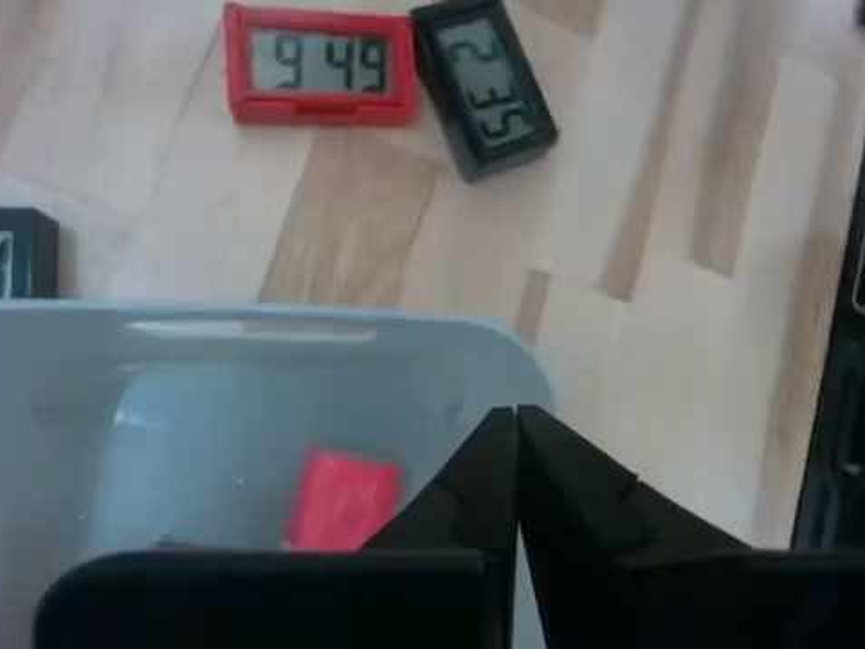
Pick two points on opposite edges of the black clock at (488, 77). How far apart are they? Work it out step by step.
Physical size ~ 3.8 cm
Opposite edges: (434, 100), (527, 61)
Apparent size = sqrt((527 - 434)**2 + (100 - 61)**2) = 101 px
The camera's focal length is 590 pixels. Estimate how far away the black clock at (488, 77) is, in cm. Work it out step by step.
Distance from the camera = focal length * physical size / apparent size = 590 * 3.8 / 101 = 22.2 cm
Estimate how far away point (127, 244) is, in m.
0.190
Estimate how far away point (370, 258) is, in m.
0.210
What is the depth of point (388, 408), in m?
0.203
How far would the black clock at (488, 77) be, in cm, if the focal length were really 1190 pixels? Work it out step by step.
Distance from the camera = focal length * physical size / apparent size = 1190 * 3.8 / 101 = 44.8 cm
